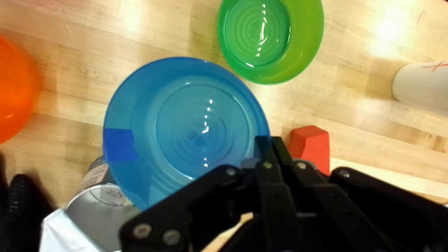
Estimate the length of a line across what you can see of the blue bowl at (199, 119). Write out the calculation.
Physical size ≈ 11.3 cm
Opposite edges: (104, 156), (249, 89)
Apparent size = √((249 − 104)² + (156 − 89)²) = 160 px
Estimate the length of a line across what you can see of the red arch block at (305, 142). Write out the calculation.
Physical size ≈ 5.8 cm
Opposite edges: (289, 134), (329, 155)
Apparent size = √((329 − 289)² + (155 − 134)²) = 45 px
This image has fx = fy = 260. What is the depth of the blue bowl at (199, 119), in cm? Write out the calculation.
Distance from the camera = focal length × physical size / apparent size = 260 × 11.3 / 160 = 18.4 cm
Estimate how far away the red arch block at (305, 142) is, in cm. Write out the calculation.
Distance from the camera = focal length × physical size / apparent size = 260 × 5.8 / 45 = 33.5 cm
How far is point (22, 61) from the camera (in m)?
0.258
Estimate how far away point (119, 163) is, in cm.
18.1
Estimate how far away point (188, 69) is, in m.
0.187
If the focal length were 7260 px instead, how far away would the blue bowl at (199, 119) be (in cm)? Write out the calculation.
Distance from the camera = focal length × physical size / apparent size = 7260 × 11.3 / 160 = 512.7 cm
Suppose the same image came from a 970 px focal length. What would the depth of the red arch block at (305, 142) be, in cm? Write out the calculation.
Distance from the camera = focal length × physical size / apparent size = 970 × 5.8 / 45 = 125.0 cm
